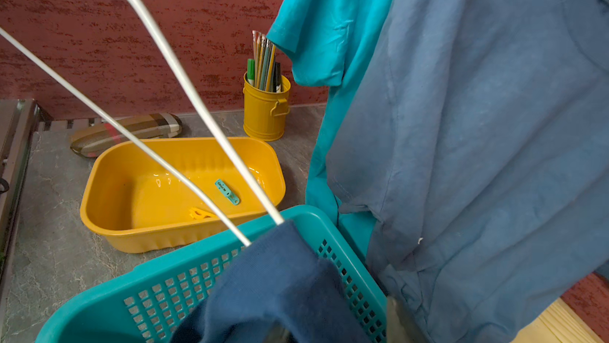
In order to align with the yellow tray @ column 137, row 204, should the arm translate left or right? left
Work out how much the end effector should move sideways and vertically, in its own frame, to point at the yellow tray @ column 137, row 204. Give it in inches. left 12 inches / down 5 inches
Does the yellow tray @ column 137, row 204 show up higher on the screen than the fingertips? yes
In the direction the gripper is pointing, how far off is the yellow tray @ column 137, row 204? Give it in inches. ~10 inches
